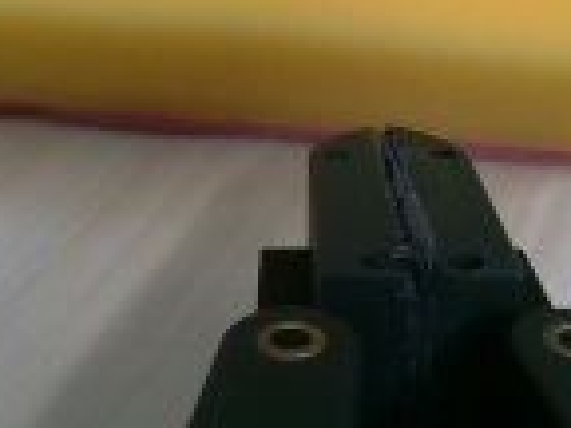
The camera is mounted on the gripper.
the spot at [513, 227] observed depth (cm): 14
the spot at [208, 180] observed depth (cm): 13
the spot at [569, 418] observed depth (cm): 6
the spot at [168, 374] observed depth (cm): 12
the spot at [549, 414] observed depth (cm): 6
